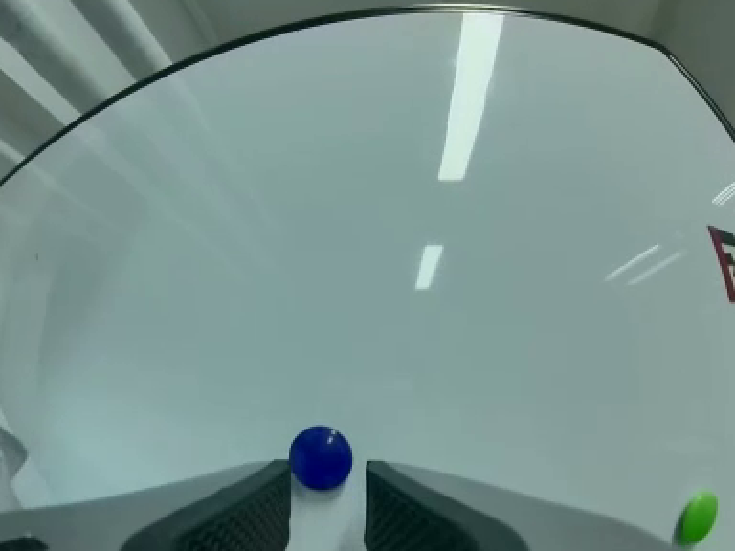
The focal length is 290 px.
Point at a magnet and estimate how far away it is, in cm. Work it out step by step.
Location: (322, 456)
Endpoints: (289, 458), (351, 458)
Size in pixels = 351 - 289 = 62 px
True size: about 2.8 cm
Distance from the camera = focal length * true size / size in pixels = 290 * 2.8 / 62 = 13.1 cm
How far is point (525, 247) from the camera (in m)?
0.134
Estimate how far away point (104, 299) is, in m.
0.189
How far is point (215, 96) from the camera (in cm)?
23.5
